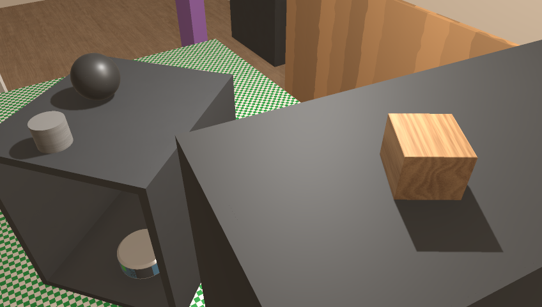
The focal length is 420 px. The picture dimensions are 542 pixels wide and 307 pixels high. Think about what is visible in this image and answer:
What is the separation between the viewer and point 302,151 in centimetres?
33.8

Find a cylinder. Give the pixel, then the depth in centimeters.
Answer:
(50, 132), 50.0 centimeters

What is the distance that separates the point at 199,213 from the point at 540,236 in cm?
24.5

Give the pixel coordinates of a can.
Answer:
(137, 256)

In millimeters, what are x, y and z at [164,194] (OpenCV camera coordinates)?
(-131, 51, 515)

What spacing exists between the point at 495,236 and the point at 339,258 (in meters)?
0.104

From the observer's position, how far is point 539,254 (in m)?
0.258

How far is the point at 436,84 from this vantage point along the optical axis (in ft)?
1.389

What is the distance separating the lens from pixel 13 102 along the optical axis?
3.778 feet

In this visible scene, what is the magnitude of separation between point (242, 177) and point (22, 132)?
39.0cm

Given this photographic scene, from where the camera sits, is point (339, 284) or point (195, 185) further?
point (195, 185)

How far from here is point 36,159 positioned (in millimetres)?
508

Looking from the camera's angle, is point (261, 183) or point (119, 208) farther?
point (119, 208)

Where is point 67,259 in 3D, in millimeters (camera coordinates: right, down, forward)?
(-353, 184, 727)

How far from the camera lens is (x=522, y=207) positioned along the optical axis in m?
0.290

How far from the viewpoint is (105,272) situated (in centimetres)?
70.7

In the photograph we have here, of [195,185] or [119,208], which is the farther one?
[119,208]

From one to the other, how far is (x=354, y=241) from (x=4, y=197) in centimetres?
52.6

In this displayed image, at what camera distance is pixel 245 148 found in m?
0.341

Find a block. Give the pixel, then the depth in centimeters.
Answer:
(426, 157), 27.1 centimeters

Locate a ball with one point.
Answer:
(95, 76)
